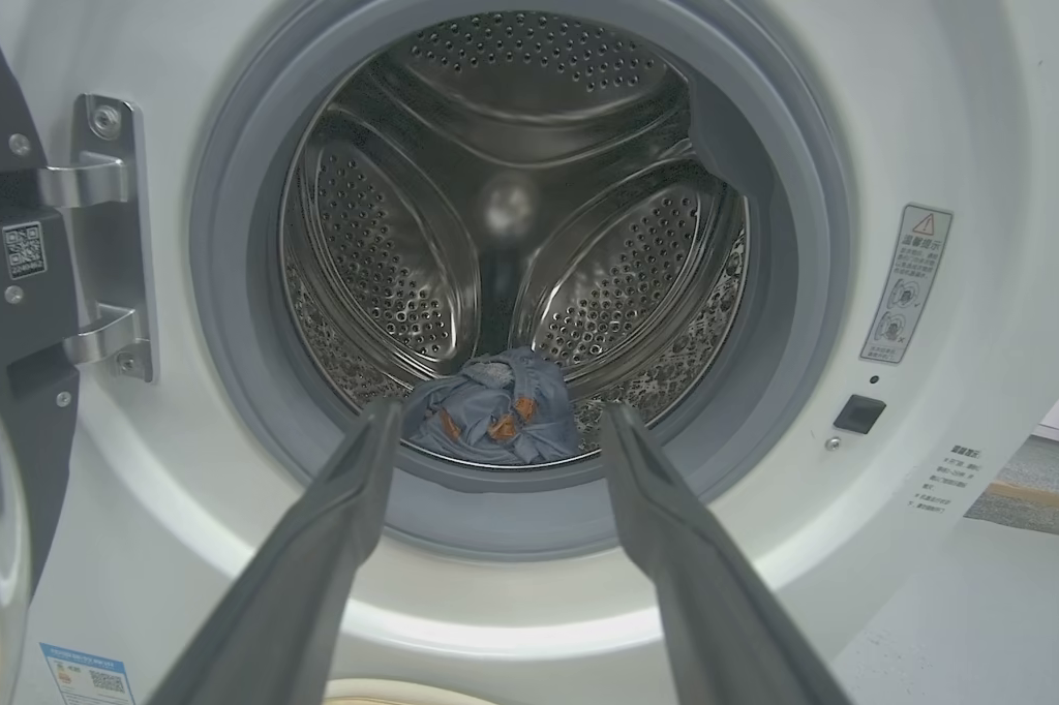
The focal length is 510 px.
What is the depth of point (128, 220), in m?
0.225
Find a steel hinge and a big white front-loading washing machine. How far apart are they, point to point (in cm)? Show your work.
Steel hinge: at (90, 187), depth ≈ 20.2 cm
Big white front-loading washing machine: at (803, 210), depth ≈ 22.6 cm
Difference across the image ≈ 30.3 cm
Depth difference = 22.6 − 20.2 = 2.4 cm
Straight-line distance = √(difference across the image² + depth difference²) = √(30.3² + 2.4²) = 30.4 cm
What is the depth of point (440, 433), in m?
0.431
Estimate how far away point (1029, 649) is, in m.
0.825
